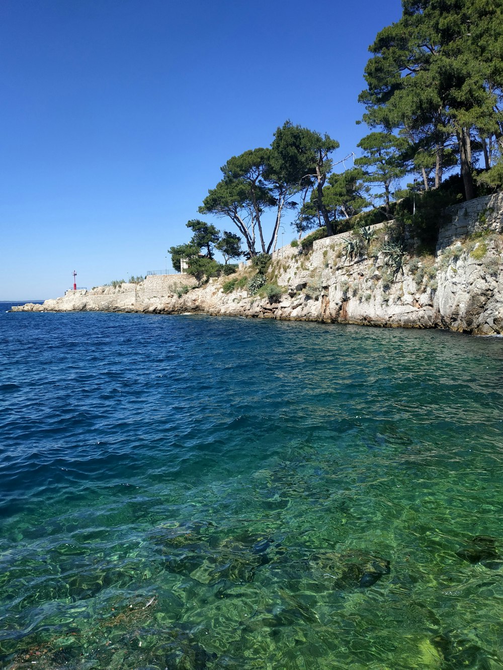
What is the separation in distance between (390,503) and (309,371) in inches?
377

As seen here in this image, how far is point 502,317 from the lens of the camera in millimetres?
21453

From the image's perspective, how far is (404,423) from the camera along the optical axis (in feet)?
30.7

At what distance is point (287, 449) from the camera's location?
829cm

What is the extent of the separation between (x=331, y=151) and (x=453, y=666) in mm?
45132

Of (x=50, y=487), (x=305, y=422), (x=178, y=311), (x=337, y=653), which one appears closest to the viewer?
(x=337, y=653)

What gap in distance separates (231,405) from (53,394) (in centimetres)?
696

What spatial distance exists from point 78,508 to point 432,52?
34133 mm

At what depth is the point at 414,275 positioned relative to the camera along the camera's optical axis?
27844mm

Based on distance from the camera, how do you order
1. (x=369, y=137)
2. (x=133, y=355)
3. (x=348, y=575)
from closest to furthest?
(x=348, y=575)
(x=133, y=355)
(x=369, y=137)

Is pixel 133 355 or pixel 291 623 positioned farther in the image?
pixel 133 355

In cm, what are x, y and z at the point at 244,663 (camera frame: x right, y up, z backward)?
(-6, -298, -341)

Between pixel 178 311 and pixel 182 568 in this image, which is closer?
pixel 182 568

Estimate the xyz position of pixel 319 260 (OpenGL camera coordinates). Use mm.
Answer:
(6928, 7624, -38469)

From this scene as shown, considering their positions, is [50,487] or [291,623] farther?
[50,487]

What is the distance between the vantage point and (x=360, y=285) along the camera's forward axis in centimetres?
3206

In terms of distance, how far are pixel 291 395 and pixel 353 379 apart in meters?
2.89

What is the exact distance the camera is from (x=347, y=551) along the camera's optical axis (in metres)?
4.88

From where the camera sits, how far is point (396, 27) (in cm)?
2781

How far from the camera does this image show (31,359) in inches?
838

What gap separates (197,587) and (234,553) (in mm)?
693

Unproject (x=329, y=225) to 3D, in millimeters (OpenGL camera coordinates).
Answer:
(8368, 11731, -40188)

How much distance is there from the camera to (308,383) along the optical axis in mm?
13672
